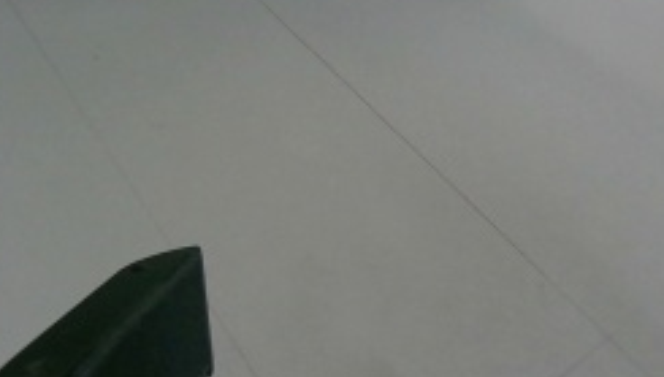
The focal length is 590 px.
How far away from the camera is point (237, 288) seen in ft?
0.60

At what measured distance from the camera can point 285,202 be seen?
205 millimetres

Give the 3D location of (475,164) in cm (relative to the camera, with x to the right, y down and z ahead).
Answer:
(5.4, -0.9, 21.7)

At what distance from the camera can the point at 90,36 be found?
0.26 m

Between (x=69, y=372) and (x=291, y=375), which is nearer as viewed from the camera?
(x=69, y=372)

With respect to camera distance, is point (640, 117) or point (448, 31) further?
point (448, 31)

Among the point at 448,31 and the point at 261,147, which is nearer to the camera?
the point at 261,147

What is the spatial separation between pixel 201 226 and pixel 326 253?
4.2 centimetres

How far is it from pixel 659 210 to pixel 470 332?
9.1cm

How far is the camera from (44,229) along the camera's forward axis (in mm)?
197

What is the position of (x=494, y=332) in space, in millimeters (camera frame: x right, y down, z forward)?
(49, 43, 171)

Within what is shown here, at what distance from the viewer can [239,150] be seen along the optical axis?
0.724 feet

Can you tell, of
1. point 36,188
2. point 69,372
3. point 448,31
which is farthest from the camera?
point 448,31

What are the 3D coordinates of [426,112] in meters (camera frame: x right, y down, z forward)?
(0.038, -0.030, 0.235)

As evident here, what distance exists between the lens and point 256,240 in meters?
0.20

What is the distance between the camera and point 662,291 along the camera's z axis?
0.18m

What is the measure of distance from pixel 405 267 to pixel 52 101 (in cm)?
14.7

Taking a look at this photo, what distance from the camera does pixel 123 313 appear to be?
0.248ft

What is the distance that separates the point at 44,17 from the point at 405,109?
158 millimetres

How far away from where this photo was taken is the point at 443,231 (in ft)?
0.65

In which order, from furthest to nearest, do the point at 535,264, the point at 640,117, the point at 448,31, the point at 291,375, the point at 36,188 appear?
the point at 448,31 > the point at 640,117 > the point at 36,188 > the point at 535,264 > the point at 291,375

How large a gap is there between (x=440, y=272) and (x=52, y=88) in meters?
0.16

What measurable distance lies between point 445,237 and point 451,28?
11.9cm
